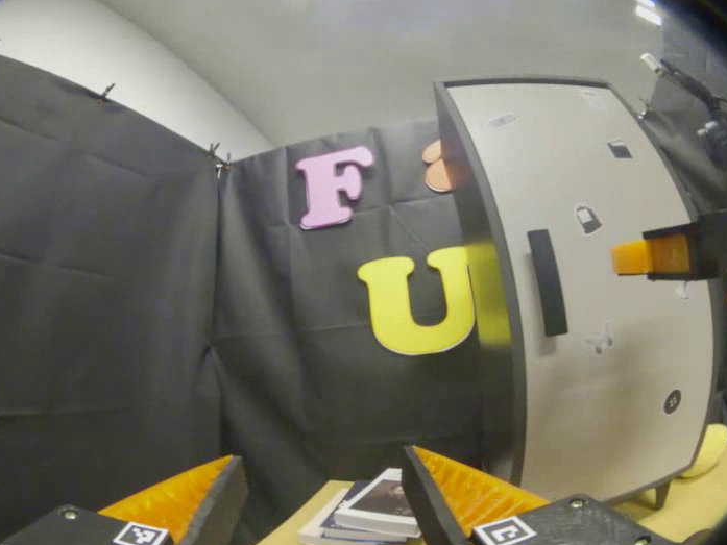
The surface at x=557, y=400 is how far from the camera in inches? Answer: about 13.5 in
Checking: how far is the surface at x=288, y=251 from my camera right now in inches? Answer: about 42.8 in
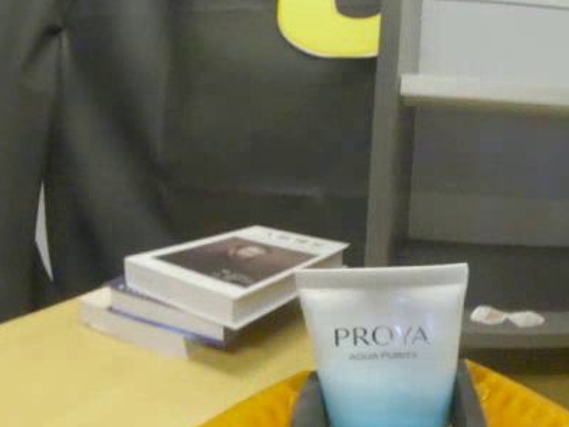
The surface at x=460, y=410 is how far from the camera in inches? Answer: about 4.5 in
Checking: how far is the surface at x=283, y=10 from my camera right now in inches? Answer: about 25.0 in
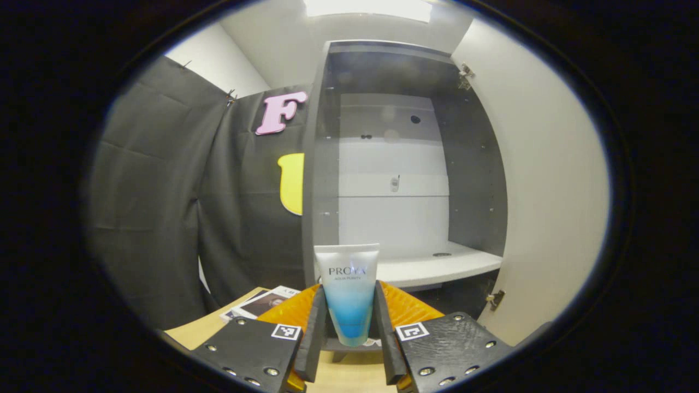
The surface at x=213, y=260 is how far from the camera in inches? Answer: about 24.3 in
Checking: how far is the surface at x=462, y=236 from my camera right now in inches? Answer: about 13.3 in
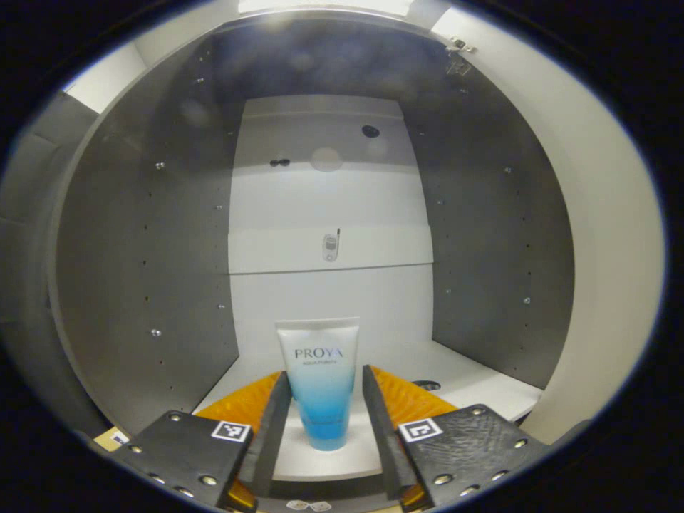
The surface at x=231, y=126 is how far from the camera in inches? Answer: about 13.6 in
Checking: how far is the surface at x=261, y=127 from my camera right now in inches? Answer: about 16.2 in
